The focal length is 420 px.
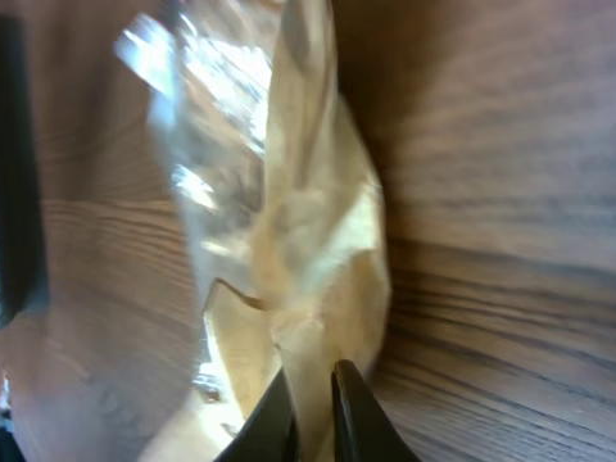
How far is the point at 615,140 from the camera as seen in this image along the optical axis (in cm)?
9.7

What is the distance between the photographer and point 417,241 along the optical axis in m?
0.137

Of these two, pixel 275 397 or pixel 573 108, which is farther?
pixel 573 108

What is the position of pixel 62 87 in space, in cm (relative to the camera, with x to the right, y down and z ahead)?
(-22.0, -12.8, 37.5)

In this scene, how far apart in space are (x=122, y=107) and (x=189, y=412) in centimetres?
20.7

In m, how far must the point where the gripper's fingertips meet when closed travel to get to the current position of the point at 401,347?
0.058

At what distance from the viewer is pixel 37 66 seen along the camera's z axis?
16.65 inches

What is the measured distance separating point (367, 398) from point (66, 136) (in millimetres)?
398

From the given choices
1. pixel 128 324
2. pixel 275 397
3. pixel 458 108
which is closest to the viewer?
pixel 275 397

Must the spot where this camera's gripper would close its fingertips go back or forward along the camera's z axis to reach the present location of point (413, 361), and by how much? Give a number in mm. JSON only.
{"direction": "forward", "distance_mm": 46}

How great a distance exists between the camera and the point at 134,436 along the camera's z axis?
325 millimetres

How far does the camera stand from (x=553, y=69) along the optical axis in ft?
0.343

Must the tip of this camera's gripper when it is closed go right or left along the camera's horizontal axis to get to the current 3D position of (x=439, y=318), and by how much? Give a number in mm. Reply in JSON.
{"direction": "right", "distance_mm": 40}

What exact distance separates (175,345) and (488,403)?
0.197 m

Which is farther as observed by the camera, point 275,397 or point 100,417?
point 100,417

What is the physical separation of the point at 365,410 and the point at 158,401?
10.28 inches

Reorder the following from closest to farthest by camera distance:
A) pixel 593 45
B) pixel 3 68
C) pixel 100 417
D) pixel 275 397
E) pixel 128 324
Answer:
pixel 275 397, pixel 593 45, pixel 128 324, pixel 100 417, pixel 3 68

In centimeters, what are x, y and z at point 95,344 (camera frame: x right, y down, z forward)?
(-18.7, 10.0, 36.9)

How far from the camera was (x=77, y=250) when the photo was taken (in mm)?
381

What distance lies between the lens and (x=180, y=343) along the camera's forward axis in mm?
258

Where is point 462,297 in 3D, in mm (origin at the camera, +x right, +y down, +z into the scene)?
(48, 20, 127)

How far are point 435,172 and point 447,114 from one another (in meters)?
0.018

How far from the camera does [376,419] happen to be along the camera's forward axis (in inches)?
2.57

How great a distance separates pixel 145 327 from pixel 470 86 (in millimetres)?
260

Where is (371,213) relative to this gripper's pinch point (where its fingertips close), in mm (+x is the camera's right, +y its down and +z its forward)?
(19, -40, 44)

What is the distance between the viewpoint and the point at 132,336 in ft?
1.018

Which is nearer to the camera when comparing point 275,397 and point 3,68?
point 275,397
